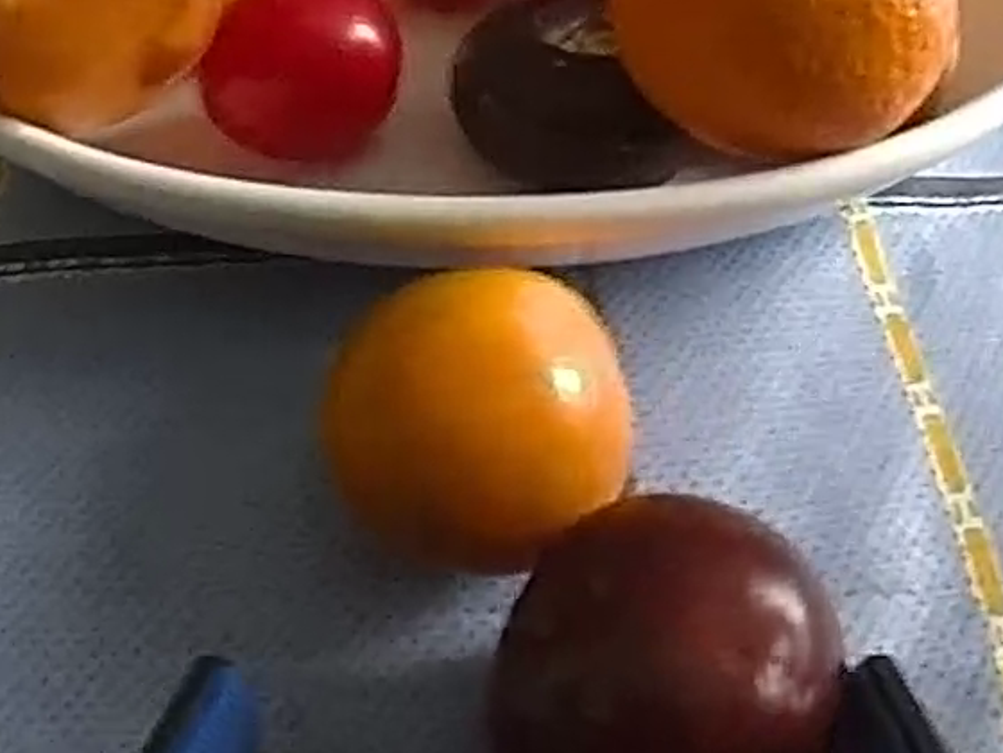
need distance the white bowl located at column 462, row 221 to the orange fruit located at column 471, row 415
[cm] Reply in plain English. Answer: Going straight from the white bowl located at column 462, row 221 to the orange fruit located at column 471, row 415 covers 2.7 cm.
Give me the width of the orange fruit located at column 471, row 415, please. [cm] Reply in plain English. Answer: A gripper closing on the orange fruit located at column 471, row 415 needs an opening of about 3.7 cm.
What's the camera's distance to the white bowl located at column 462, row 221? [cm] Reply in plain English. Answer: Along the camera's viewing axis, the white bowl located at column 462, row 221 is 13.6 cm out.
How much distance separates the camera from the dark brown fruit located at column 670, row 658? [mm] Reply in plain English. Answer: Measured from the camera, the dark brown fruit located at column 670, row 658 is 106 mm away.
